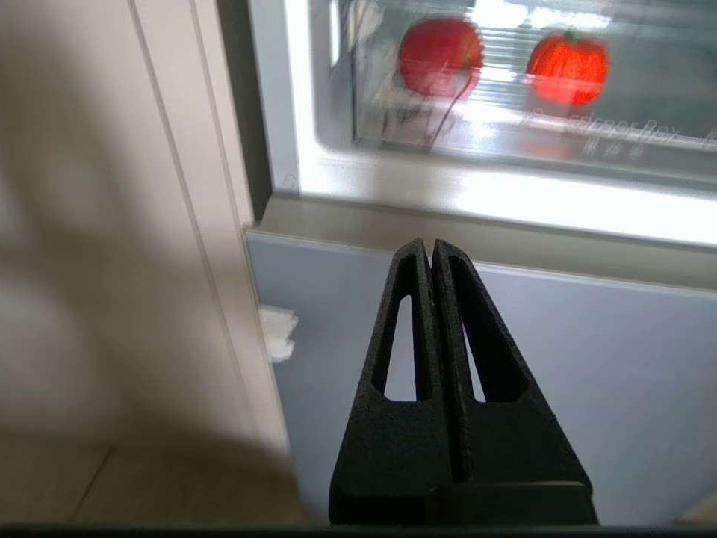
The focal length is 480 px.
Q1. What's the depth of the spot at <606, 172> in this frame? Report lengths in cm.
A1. 42 cm

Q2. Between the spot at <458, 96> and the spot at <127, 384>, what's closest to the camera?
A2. The spot at <458, 96>

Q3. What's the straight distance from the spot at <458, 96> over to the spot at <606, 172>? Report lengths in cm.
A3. 15 cm

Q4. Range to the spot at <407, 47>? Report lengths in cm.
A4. 41 cm

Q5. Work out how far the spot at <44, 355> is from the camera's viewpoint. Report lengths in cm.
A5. 80 cm

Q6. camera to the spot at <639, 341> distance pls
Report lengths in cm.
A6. 45 cm

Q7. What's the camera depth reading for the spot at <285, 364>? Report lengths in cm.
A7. 60 cm

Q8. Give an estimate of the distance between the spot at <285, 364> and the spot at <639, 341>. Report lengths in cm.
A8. 40 cm

